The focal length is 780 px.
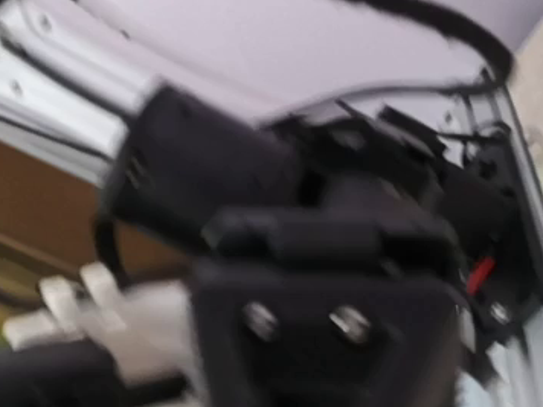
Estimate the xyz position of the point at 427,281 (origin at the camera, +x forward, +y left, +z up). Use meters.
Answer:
(0.179, -0.036, -0.018)

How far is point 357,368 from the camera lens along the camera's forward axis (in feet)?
0.57

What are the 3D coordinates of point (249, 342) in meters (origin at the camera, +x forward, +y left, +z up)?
(0.176, 0.005, -0.032)

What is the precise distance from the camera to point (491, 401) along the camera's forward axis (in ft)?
1.55

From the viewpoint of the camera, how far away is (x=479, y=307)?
1.698ft

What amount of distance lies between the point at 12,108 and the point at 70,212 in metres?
0.88

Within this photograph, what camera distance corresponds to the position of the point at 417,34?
0.71 m

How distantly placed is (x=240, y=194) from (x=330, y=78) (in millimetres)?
511

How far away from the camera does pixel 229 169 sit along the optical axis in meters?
0.27

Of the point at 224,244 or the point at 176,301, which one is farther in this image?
the point at 176,301

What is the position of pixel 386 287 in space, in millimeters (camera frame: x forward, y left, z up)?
(177, -26, -19)

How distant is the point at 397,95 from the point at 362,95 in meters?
0.04

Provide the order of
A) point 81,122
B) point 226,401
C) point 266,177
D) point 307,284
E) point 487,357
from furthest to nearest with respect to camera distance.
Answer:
point 487,357
point 81,122
point 266,177
point 307,284
point 226,401

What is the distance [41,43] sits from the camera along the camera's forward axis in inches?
13.82

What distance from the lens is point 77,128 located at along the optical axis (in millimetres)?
355

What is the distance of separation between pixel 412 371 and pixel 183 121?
146 mm

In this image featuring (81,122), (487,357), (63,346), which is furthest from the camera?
(487,357)

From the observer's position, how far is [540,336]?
0.46m

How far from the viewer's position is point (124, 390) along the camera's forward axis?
0.700ft

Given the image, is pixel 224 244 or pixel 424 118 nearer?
pixel 224 244

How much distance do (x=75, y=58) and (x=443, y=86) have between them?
1.579ft

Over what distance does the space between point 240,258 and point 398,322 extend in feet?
0.15

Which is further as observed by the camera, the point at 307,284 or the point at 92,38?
the point at 92,38
